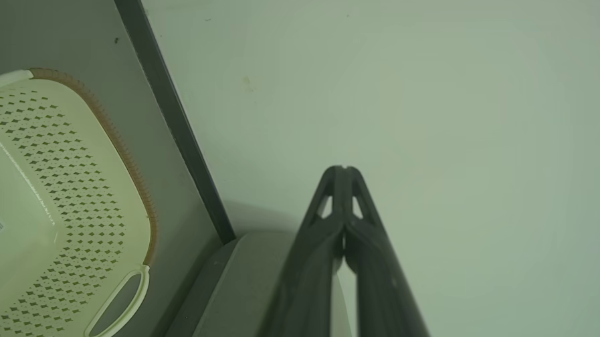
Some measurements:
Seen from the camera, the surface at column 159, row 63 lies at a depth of 0.67m.
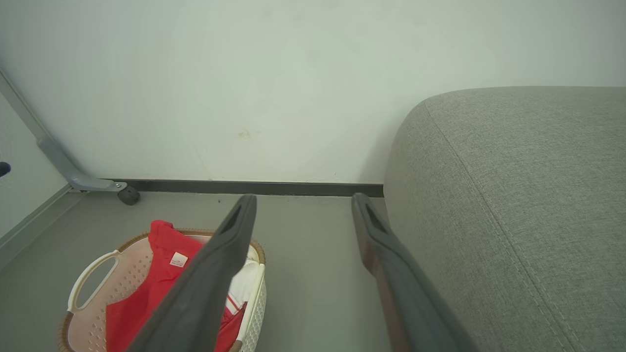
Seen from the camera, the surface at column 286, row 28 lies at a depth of 0.48m.
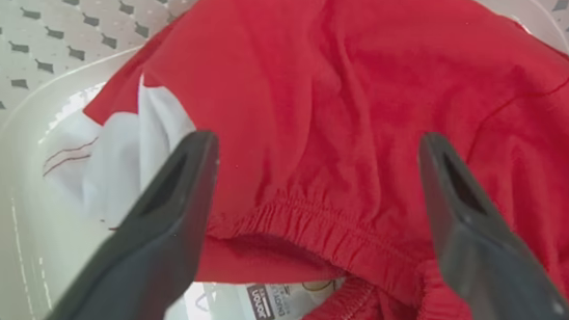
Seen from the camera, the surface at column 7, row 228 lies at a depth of 0.21m.
